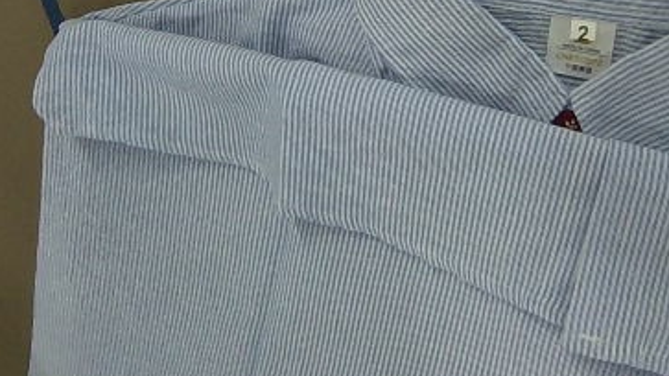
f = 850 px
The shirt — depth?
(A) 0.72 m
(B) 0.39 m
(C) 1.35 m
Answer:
(B) 0.39 m
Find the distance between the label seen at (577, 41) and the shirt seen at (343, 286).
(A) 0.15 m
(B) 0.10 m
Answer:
(A) 0.15 m
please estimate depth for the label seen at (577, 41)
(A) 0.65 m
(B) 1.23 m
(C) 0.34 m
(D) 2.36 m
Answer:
(C) 0.34 m
